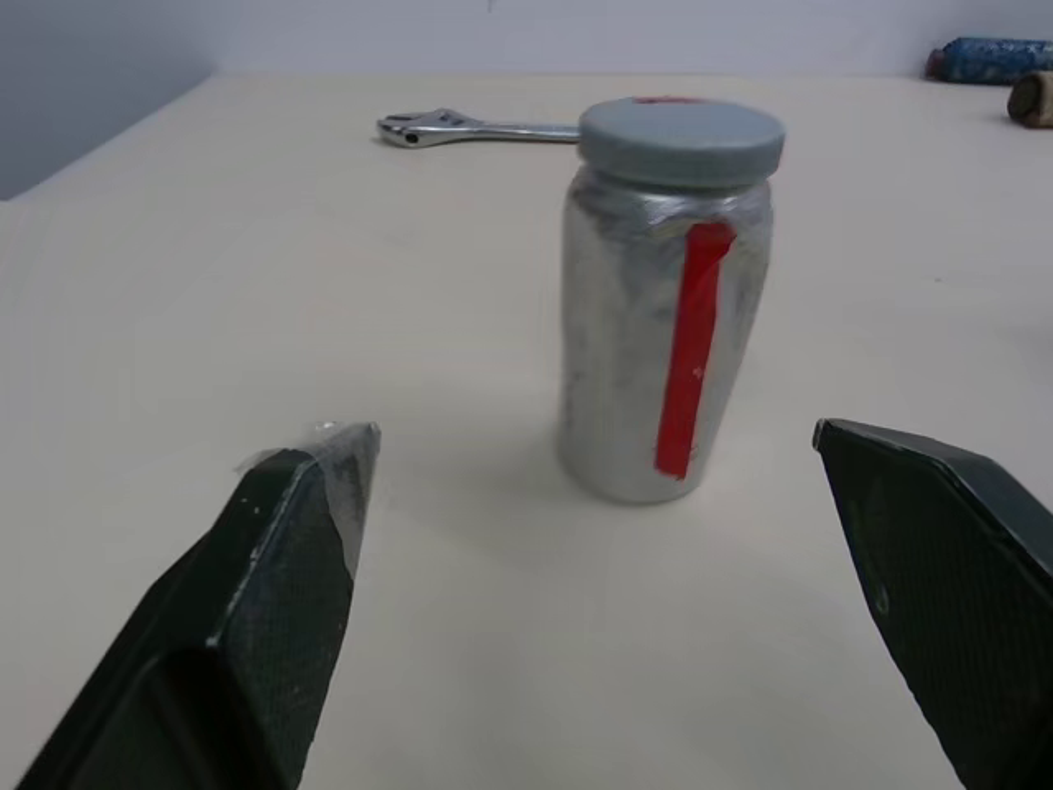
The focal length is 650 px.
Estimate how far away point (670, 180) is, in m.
0.145
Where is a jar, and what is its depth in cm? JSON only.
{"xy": [667, 321], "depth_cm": 16.1}
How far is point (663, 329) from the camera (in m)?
0.162
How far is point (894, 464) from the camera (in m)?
0.080
